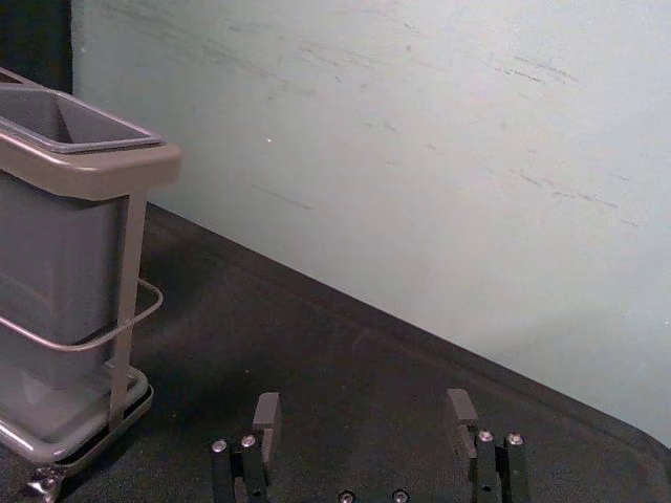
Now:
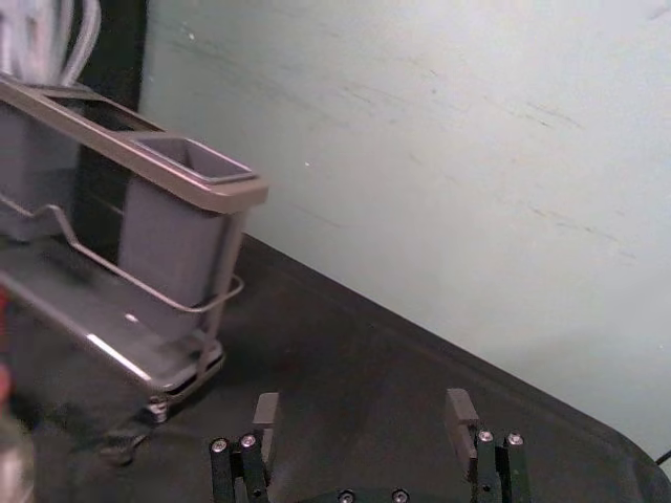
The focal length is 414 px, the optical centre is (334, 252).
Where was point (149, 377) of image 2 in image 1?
[29, 444]
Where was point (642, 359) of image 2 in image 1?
[646, 336]
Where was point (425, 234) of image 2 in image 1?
[405, 212]
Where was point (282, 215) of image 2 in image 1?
[246, 200]
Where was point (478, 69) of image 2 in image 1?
[458, 19]
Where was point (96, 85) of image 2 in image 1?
[19, 62]
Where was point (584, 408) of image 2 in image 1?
[585, 390]
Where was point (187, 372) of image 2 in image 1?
[92, 425]
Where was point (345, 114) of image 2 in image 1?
[308, 80]
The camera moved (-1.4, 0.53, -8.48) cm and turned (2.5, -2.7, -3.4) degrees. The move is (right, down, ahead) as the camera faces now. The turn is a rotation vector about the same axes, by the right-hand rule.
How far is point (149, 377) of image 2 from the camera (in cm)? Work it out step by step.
Same point in image 1: (29, 444)
Lens distortion: small
Without the rotation = (29, 444) rotated by (-2.5, 2.7, 3.4) degrees = (41, 442)
Parallax in x = 41 − 149 = -108 px
Pixels from centre = 41 − 334 = -293 px
Depth = (focal length × move right − pixels from centre × move ahead) / parallax = (414 × (-1.4) − (-293) × (-8.48)) / (-108) = (-579.6 − 2484.64) / (-108) = -3064.24 / (-108) = 28.4 cm
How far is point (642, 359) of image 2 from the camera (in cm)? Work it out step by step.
Same point in image 1: (646, 336)
Lens distortion: small
Without the rotation = (646, 336) rotated by (-2.5, 2.7, 3.4) degrees = (675, 379)
Parallax in x = 675 − 642 = 33 px
Pixels from centre = 675 − 334 = 341 px
Depth = (focal length × move right − pixels from centre × move ahead) / parallax = (414 × (-1.4) − 341 × (-8.48)) / 33 = (-579.6 − (-2891.68)) / 33 = 2312.08 / 33 = 70.1 cm
